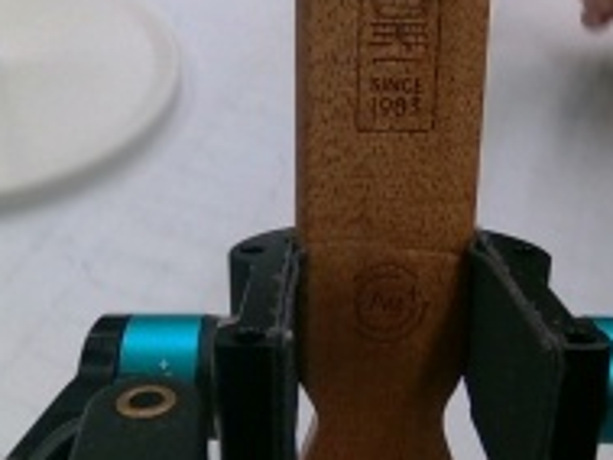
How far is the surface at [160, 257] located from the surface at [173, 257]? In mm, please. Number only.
6
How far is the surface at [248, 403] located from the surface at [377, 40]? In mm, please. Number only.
45
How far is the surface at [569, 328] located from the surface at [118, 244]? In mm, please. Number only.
261
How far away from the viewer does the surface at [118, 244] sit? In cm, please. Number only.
30.9
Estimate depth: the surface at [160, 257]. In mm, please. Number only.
306
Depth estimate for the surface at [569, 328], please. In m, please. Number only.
0.072
